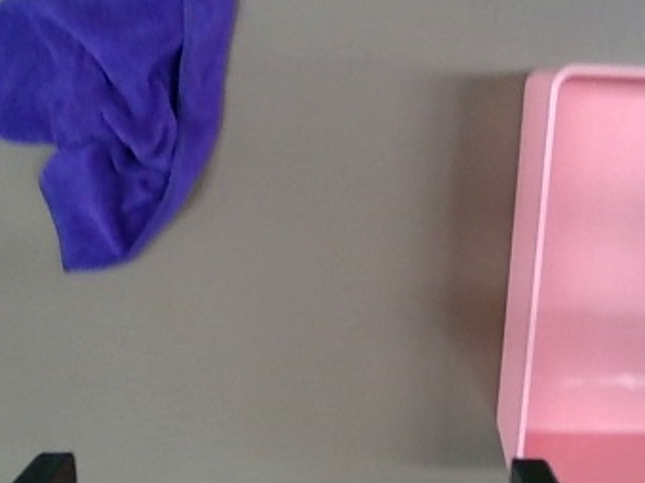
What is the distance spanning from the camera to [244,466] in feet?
2.116

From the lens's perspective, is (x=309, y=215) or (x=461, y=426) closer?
(x=309, y=215)

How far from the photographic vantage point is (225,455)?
64.1 centimetres

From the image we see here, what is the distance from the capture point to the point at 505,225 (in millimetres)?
575

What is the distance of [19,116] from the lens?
1.810ft

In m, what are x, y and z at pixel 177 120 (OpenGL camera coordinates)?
(-0.106, 0.089, -0.542)

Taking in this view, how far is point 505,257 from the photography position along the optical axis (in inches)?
22.95

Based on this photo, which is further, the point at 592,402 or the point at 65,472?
the point at 592,402

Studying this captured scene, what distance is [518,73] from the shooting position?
0.540m

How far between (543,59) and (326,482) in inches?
15.57

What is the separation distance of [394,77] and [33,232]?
1.004 ft

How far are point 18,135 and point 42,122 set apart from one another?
0.074ft

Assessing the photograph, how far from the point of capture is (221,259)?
58.8cm

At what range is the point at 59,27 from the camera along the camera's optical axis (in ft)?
1.702

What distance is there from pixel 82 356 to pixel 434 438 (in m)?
0.302

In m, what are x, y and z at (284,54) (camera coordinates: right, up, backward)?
(-0.028, 0.139, -0.540)

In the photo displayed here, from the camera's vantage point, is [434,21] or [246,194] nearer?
[434,21]

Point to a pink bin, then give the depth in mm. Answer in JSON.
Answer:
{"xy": [516, 297], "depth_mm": 556}
